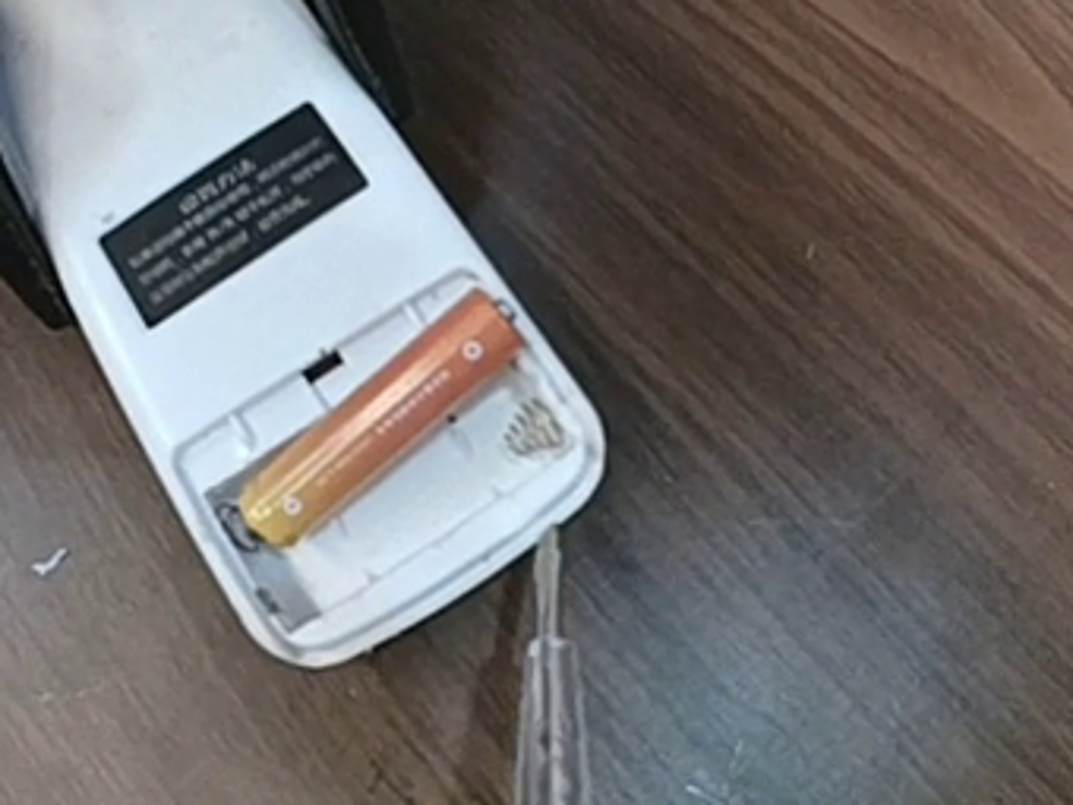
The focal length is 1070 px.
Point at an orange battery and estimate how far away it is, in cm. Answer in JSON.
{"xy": [471, 345], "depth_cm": 13.5}
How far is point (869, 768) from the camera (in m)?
0.14
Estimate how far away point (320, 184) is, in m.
0.14
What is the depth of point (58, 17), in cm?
15.2
